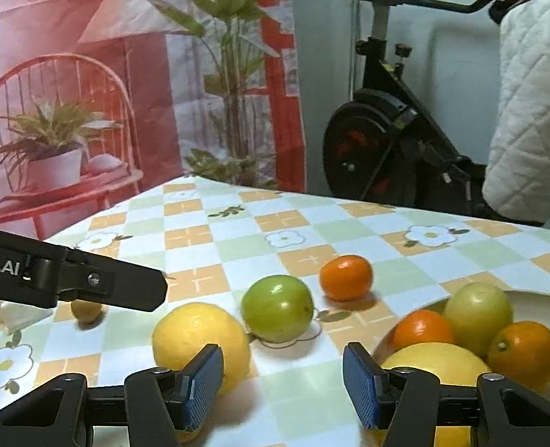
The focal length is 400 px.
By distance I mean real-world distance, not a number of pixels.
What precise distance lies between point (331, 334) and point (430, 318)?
0.081m

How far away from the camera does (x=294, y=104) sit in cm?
118.3

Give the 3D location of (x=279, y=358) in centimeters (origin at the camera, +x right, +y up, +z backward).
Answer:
(0.3, -8.9, -25.8)

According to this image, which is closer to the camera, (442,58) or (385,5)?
(385,5)

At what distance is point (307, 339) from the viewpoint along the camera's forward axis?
0.275 m

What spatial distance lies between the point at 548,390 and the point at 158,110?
3.316 feet

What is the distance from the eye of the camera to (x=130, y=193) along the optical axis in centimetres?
102.1

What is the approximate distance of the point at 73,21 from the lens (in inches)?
31.72

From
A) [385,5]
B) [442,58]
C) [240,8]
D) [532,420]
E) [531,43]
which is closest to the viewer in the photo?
[532,420]

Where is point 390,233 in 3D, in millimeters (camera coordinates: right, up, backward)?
(124, -9, -423)

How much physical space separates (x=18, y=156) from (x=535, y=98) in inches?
44.35

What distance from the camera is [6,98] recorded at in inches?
30.53

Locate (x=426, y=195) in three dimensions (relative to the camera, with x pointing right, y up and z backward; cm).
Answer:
(47.8, 9.5, -121.9)

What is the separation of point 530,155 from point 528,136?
3.8 centimetres

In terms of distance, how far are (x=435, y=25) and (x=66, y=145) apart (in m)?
1.255

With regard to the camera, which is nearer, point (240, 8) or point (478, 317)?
point (478, 317)

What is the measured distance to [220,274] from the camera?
1.226 ft

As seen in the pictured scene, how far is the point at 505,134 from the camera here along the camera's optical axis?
0.698m

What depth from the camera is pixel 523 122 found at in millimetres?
652

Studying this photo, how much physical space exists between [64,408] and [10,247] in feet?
0.162

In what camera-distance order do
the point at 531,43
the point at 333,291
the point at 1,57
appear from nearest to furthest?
the point at 333,291 → the point at 531,43 → the point at 1,57

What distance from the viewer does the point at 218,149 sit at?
1.111m

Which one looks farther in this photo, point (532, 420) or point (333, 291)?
point (333, 291)
